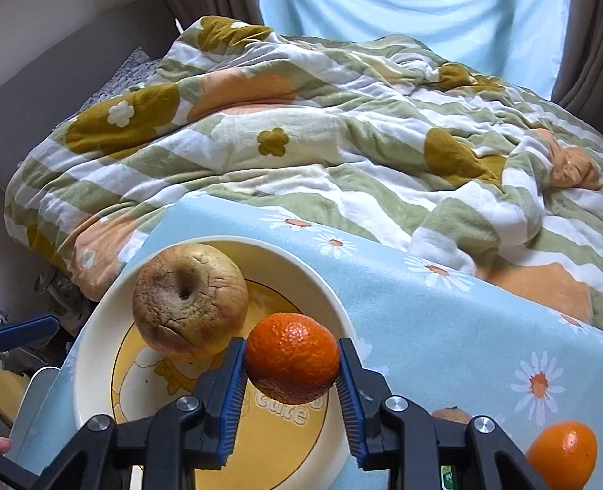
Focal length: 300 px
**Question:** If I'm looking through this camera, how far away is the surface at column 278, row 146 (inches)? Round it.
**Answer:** approx. 23 inches

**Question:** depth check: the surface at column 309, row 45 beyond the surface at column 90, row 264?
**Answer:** yes

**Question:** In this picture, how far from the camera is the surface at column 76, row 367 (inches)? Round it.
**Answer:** approx. 6 inches

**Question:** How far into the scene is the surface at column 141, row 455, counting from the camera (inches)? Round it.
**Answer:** approx. 2 inches

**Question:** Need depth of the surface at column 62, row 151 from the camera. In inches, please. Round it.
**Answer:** approx. 23 inches

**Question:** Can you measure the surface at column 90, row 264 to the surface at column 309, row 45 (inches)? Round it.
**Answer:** approx. 39 inches

